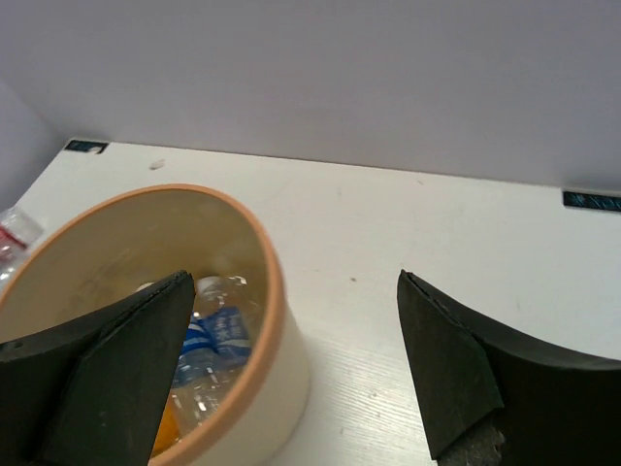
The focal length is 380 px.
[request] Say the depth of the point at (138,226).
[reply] 37.9 centimeters
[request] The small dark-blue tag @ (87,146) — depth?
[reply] 83.2 centimeters
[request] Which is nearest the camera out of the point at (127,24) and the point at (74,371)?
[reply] the point at (74,371)
